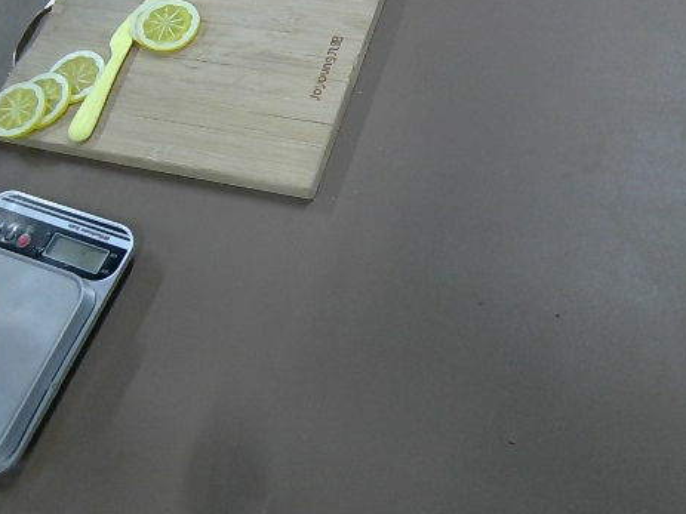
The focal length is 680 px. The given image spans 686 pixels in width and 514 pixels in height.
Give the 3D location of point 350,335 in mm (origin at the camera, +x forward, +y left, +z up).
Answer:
(502, -5, -58)

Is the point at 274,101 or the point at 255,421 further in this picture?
the point at 274,101

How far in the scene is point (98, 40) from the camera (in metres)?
0.654

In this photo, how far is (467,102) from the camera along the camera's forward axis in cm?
56.9

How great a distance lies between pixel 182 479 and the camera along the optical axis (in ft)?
1.575

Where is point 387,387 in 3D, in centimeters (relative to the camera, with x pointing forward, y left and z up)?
(48.0, -3.1, -9.2)

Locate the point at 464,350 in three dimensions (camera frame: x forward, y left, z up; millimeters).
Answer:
(482, -86, -66)

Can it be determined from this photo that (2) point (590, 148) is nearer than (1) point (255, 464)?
No

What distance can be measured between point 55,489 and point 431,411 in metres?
0.273

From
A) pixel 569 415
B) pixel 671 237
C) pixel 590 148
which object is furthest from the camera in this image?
pixel 590 148

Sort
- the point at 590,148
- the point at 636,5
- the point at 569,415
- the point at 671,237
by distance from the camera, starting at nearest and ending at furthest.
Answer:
the point at 569,415 → the point at 671,237 → the point at 590,148 → the point at 636,5

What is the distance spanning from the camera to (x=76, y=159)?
62.0 centimetres

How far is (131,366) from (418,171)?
27.0 centimetres

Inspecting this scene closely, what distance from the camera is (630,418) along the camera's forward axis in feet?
1.450

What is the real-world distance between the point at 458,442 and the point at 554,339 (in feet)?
0.321

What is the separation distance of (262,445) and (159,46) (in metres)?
0.371

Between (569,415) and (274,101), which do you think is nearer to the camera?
(569,415)

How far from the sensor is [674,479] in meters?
0.422

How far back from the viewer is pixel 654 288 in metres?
0.475

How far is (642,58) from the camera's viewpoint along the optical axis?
21.88 inches

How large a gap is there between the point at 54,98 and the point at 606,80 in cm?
47.9

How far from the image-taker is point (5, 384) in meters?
0.494

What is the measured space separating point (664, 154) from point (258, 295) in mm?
329
